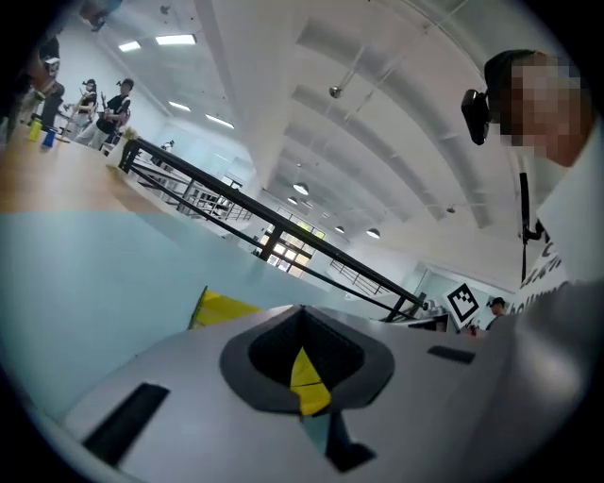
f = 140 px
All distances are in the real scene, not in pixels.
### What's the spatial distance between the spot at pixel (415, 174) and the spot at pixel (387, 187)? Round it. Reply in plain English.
The distance separating the spot at pixel (415, 174) and the spot at pixel (387, 187) is roughly 1.1 metres.

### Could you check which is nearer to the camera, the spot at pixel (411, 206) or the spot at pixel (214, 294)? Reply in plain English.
Comparing the spot at pixel (411, 206) and the spot at pixel (214, 294), the smaller distance from the camera belongs to the spot at pixel (214, 294).

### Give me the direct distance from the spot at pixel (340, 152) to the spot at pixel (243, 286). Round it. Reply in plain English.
The spot at pixel (340, 152) and the spot at pixel (243, 286) sit about 4.4 metres from each other.

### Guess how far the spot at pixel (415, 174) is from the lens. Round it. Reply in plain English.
The depth of the spot at pixel (415, 174) is 2.8 metres.

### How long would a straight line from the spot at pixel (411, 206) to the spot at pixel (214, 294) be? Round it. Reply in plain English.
A straight line from the spot at pixel (411, 206) to the spot at pixel (214, 294) would be 5.4 metres long.

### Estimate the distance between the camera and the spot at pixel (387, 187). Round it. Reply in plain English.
Along the camera's viewing axis, the spot at pixel (387, 187) is 3.9 metres out.

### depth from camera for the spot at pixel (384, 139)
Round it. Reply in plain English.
The distance from the camera to the spot at pixel (384, 139) is 2.5 metres.

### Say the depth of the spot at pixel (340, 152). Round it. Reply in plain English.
Looking through the camera, the spot at pixel (340, 152) is about 3.6 metres away.

